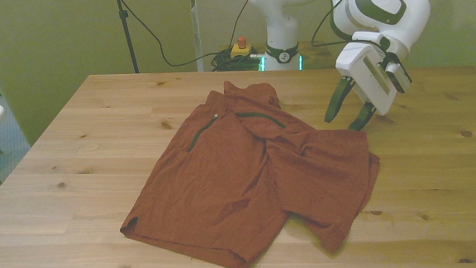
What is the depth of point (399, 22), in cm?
67.3
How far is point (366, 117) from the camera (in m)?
0.706
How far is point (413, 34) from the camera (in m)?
0.676
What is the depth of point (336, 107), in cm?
64.8
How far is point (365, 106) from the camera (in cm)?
71.3
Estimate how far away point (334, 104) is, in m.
0.655
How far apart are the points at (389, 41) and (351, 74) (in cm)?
10.3
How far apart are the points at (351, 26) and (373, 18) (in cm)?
6.5
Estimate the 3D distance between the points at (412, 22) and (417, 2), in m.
0.050
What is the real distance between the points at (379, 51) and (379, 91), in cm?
9.4
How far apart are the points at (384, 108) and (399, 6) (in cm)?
22.1
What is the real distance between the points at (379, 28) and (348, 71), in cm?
13.6
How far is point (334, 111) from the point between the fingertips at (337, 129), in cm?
5.5
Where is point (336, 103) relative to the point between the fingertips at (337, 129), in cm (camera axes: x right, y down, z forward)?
-1.1, -5.5, -3.0
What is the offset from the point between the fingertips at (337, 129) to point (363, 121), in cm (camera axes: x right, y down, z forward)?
6.3, -1.4, 2.2
